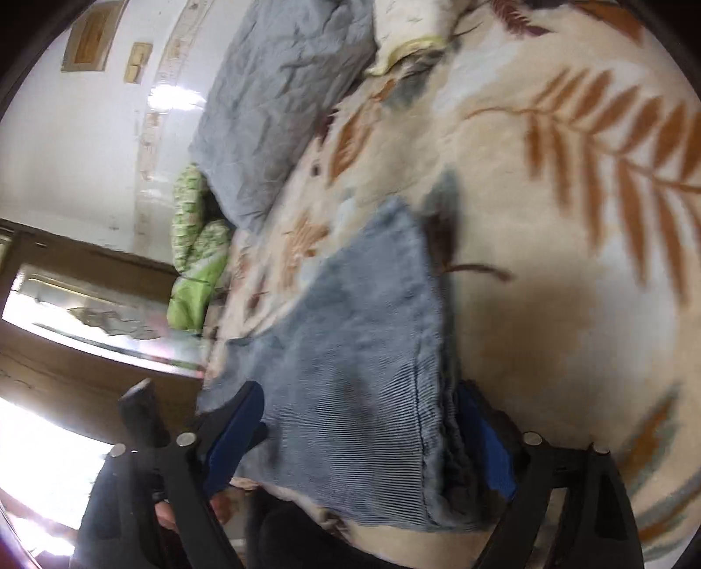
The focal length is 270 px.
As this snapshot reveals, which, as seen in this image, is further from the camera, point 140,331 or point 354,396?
point 140,331

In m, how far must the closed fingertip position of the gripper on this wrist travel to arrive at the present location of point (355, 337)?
0.040

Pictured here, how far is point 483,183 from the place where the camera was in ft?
0.403

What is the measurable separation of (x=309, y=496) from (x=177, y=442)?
13.7 cm

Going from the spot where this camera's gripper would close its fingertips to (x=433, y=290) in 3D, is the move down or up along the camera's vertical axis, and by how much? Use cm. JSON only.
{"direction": "up", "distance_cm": 4.5}

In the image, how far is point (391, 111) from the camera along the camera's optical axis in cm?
19.5

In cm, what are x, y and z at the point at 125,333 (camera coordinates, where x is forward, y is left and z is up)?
(100.0, 117.8, -12.7)

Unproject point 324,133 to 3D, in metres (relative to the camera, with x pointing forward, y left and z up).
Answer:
(0.372, 0.051, 0.287)

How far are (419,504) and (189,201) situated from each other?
0.904 m

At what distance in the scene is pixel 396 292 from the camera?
14.1 centimetres

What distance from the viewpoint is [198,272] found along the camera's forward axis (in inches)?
29.73

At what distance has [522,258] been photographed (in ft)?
0.331

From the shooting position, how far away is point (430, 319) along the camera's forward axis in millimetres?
120

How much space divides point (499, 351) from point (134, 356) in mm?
1488

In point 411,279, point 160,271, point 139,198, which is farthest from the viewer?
point 160,271

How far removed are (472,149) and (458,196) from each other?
0.034 m

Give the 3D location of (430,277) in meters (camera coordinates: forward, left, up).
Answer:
(0.123, -0.035, 0.014)

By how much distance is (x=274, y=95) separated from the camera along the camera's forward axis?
0.323 metres

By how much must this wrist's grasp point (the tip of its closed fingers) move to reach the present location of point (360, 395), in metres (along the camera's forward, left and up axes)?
(0.019, -0.001, -0.013)

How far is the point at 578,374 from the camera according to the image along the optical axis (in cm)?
7.2

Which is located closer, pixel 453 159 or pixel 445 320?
pixel 445 320

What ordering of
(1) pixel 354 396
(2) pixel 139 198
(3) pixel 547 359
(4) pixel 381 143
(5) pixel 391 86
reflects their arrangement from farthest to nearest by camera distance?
(2) pixel 139 198, (5) pixel 391 86, (4) pixel 381 143, (1) pixel 354 396, (3) pixel 547 359

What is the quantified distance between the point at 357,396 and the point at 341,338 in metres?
0.042

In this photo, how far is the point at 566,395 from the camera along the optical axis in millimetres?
74

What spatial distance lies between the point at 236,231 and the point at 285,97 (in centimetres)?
54.5

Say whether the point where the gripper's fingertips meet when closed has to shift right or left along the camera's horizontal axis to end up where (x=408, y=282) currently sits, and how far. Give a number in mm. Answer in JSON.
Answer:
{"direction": "right", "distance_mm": 25}

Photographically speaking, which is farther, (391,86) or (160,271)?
(160,271)
